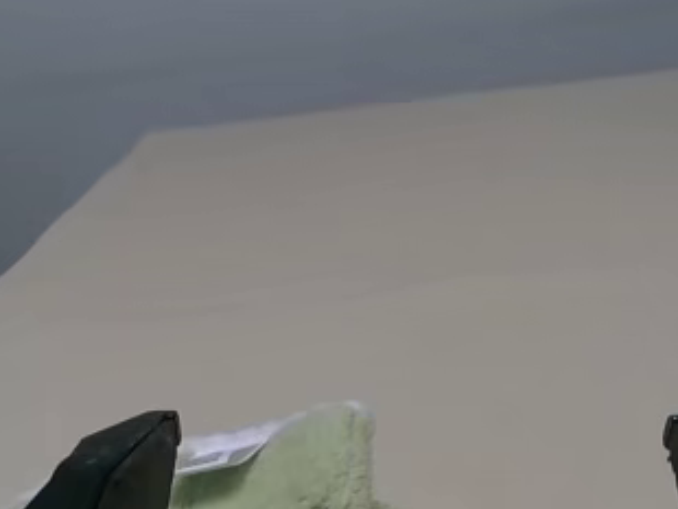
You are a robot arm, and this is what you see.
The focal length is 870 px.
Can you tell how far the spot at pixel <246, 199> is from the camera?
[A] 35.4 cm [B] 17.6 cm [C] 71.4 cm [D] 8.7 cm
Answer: C
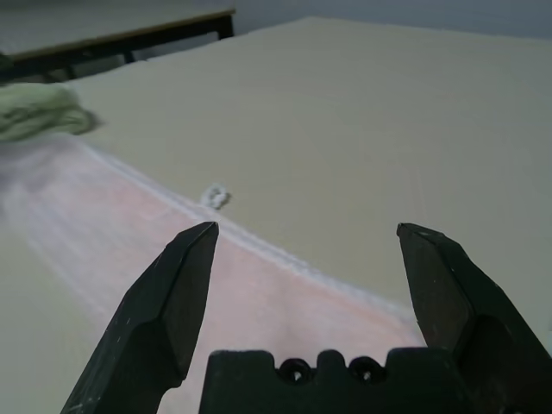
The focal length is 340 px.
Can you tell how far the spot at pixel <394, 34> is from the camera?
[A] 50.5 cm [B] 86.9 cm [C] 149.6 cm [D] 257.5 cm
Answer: B
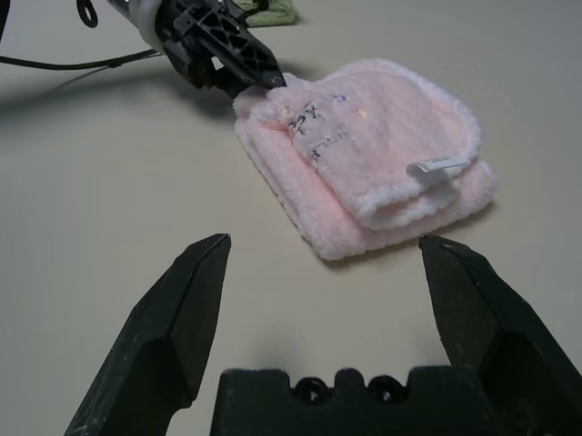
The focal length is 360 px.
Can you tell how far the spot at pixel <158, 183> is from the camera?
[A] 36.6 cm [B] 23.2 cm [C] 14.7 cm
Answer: B
